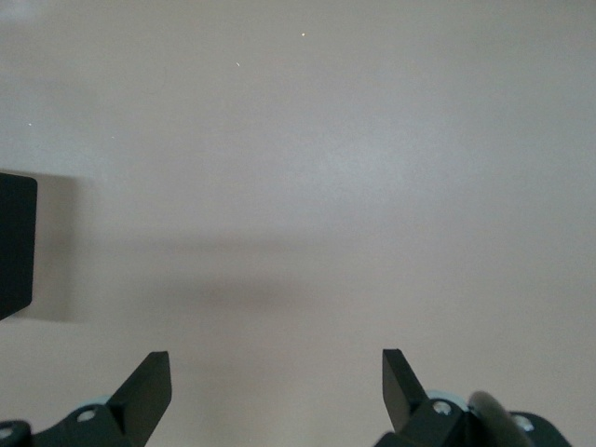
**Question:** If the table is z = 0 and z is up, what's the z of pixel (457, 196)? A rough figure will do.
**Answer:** 0 millimeters

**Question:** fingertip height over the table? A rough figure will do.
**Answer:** 443 millimeters

